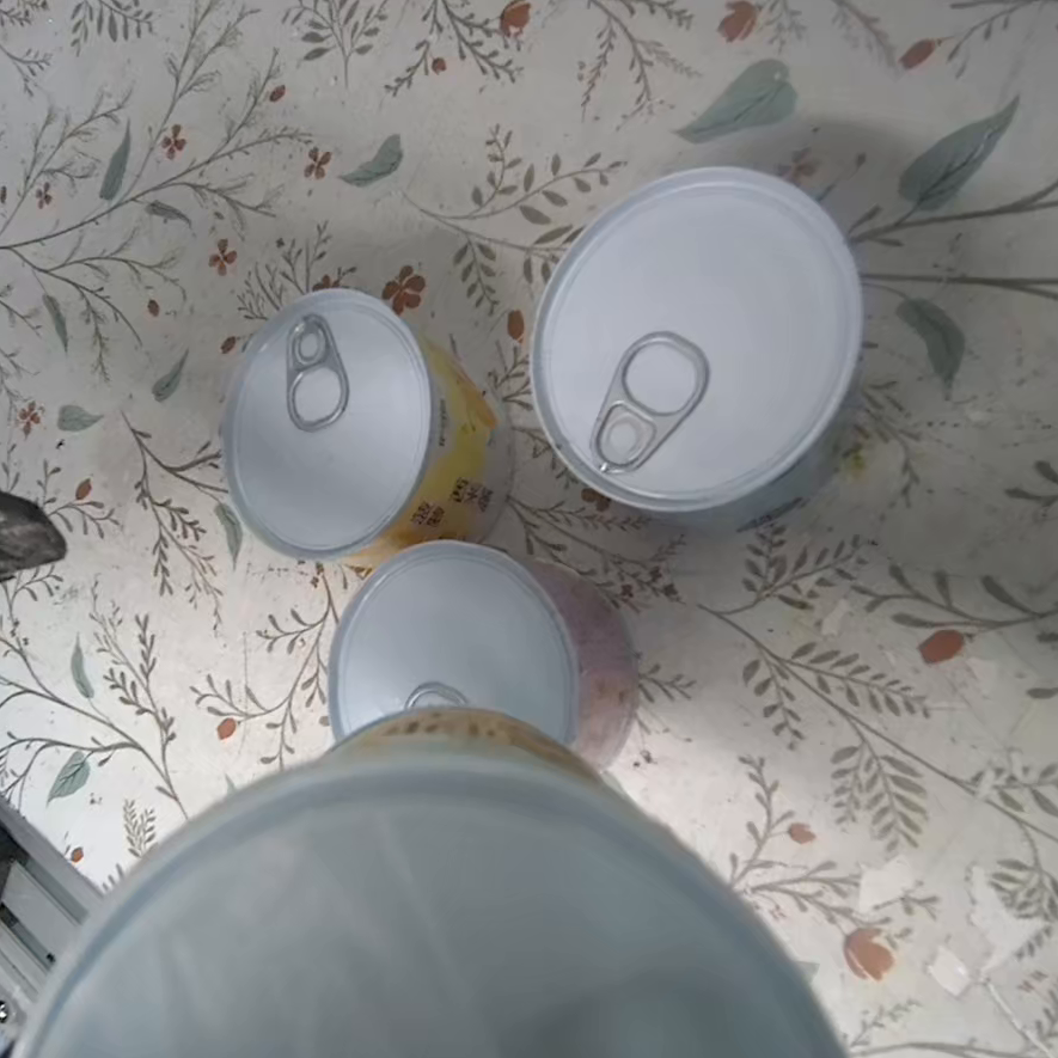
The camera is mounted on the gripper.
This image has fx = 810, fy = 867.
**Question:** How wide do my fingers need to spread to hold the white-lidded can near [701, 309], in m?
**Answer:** About 0.074 metres

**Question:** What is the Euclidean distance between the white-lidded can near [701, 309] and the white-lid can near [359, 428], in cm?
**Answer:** About 9.6 centimetres

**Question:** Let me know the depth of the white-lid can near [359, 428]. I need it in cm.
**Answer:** About 23.2 centimetres

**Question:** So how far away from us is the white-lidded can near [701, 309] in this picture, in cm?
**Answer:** About 18.8 centimetres

